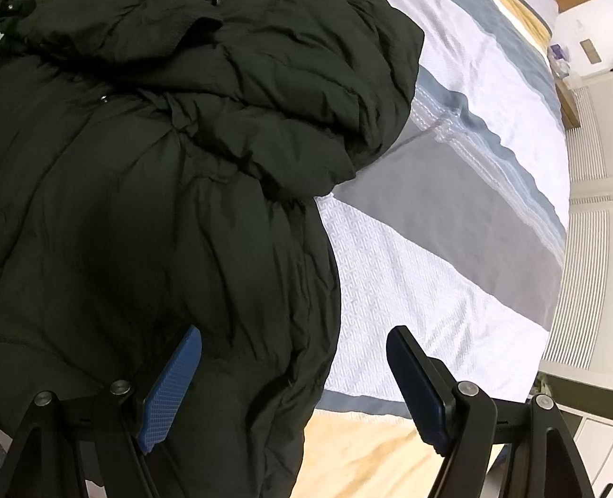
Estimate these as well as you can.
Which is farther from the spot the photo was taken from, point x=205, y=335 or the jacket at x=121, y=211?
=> point x=205, y=335
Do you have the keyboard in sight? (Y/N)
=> N.
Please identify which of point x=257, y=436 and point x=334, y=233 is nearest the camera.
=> point x=257, y=436
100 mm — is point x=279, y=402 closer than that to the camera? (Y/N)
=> N.
